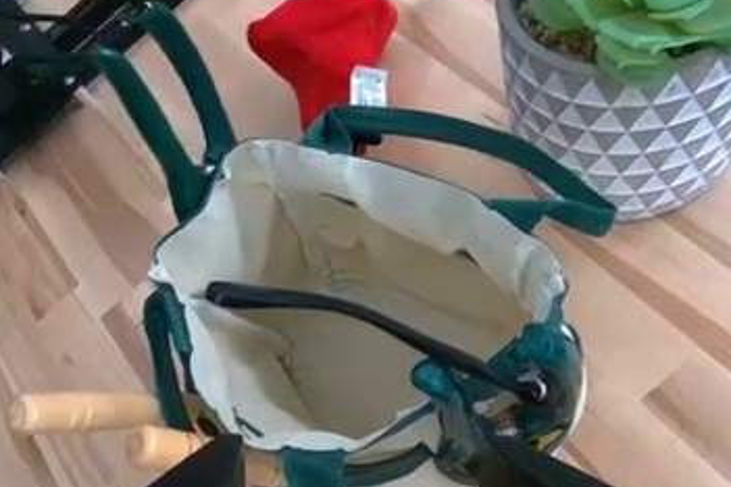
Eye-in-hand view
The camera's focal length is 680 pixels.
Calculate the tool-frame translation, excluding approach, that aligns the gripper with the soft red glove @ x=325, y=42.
Left by 0.2 cm, up by 8.6 cm.
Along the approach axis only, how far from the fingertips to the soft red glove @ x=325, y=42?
Roughly 38.9 cm.
